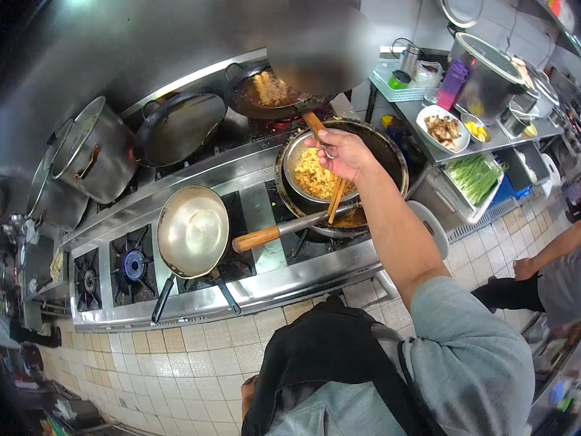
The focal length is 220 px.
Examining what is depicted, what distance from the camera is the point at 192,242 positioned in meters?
0.68

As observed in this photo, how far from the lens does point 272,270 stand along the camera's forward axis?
67.1 cm

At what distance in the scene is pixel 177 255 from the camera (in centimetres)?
66.0

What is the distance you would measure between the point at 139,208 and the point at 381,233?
851mm

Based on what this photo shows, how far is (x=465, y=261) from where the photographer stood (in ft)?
4.06

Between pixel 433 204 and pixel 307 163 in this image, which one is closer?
pixel 307 163

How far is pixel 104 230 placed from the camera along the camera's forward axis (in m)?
0.76

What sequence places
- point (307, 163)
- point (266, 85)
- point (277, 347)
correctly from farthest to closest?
point (266, 85)
point (307, 163)
point (277, 347)

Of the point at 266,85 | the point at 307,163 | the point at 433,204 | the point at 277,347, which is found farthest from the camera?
the point at 433,204

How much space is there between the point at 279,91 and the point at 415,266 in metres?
0.67

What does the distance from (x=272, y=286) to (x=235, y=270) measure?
0.13 metres

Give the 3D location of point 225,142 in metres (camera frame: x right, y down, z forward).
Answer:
(-0.230, -0.259, 0.725)

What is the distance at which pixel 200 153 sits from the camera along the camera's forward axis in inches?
28.29

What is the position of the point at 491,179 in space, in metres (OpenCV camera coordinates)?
(0.950, -0.188, 0.732)

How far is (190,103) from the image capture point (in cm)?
72.8

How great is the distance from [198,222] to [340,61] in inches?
32.33

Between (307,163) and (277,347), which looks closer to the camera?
(277,347)

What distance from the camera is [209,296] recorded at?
2.145 ft

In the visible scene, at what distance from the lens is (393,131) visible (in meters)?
1.01

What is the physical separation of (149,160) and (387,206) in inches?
32.19

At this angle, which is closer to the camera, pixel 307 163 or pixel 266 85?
pixel 307 163

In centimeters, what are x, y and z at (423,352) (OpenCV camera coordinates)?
(14.1, 14.7, 17.7)

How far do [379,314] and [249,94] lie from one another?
1343 mm
